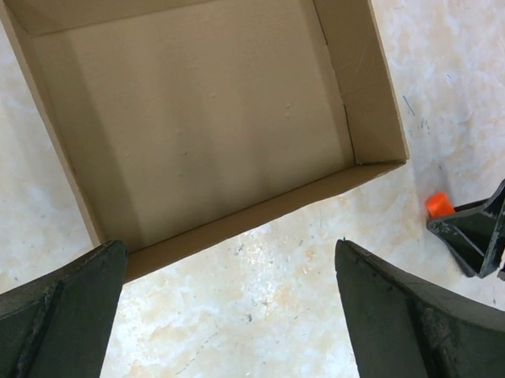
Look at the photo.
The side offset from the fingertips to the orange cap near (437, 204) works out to twenty-two centimetres right.
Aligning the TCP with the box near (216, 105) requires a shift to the left.
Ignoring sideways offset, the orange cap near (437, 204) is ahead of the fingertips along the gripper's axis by seventeen centimetres.
